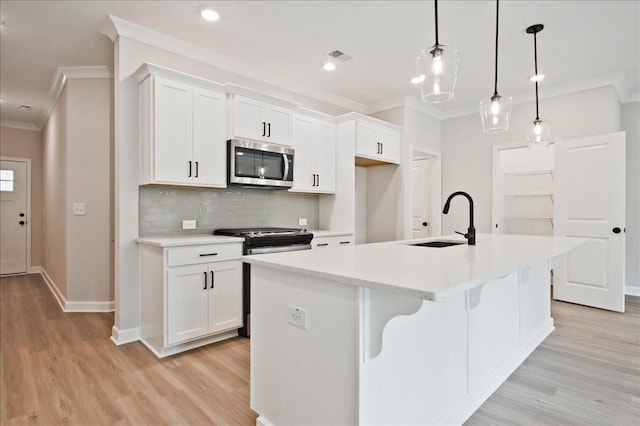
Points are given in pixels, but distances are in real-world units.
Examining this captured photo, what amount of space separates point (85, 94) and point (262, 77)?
2029mm

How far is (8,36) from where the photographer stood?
318 cm

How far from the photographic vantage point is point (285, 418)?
1.59m

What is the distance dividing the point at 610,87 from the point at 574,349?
321cm

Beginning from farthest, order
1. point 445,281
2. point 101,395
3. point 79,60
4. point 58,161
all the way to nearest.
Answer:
point 58,161, point 79,60, point 101,395, point 445,281

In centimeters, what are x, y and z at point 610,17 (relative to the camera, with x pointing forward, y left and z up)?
(294, -241, 162)

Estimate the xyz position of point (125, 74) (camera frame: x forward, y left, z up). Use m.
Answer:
(3.04, 1.67, 1.19)

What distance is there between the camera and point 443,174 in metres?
5.70

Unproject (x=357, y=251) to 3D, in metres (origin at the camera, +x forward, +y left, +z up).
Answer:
(2.02, -0.21, -0.22)

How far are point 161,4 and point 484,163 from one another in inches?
178

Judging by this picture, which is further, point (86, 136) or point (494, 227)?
point (494, 227)

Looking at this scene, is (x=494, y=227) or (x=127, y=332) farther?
(x=494, y=227)

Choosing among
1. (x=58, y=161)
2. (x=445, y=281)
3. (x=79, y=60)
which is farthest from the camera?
(x=58, y=161)

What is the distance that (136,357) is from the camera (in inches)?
107

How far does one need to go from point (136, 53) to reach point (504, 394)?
3.82 meters

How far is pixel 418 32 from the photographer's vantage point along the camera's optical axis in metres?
3.18

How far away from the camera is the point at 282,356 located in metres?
1.60

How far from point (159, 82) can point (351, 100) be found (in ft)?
9.38

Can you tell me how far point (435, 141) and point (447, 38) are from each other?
7.99 feet

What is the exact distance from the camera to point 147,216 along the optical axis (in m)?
3.18

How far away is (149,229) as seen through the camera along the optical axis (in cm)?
319

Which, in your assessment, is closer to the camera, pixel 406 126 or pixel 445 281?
pixel 445 281

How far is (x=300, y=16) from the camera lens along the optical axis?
292 centimetres
